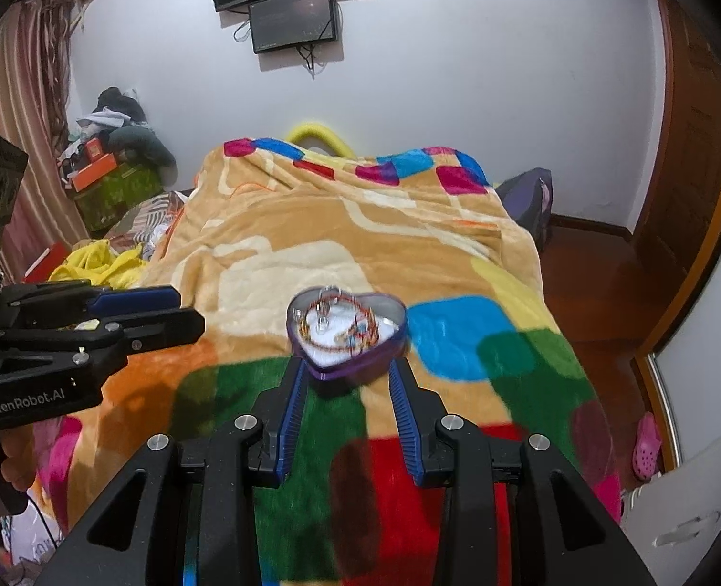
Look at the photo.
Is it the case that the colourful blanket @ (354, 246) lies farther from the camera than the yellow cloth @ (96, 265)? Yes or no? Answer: No.
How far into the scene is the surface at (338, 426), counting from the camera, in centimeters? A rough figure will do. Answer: Roughly 19cm.
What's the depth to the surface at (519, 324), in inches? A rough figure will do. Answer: Roughly 10in.
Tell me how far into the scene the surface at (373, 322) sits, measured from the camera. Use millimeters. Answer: Roughly 233mm.
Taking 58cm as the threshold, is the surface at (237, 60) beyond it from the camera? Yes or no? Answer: Yes.
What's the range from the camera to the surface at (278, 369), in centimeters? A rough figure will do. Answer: Roughly 23cm.
